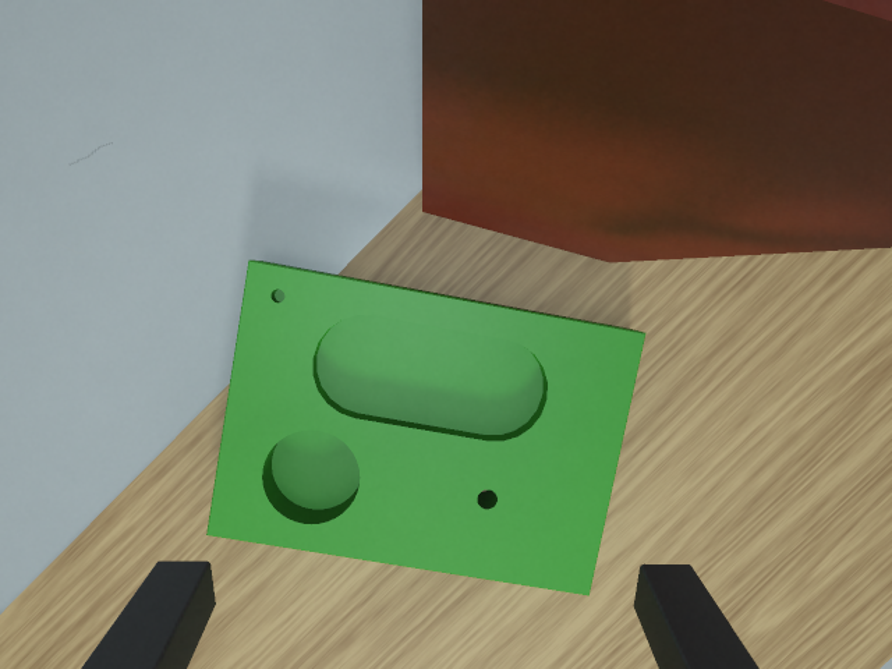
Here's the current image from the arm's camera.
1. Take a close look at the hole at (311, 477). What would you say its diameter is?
3.4 cm.
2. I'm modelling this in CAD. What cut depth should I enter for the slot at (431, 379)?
0.8 cm.
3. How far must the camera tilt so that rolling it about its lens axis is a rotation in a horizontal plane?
6°.
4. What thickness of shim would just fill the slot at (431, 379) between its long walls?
3.6 cm.
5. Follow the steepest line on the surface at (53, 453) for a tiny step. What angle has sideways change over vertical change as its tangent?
90°.
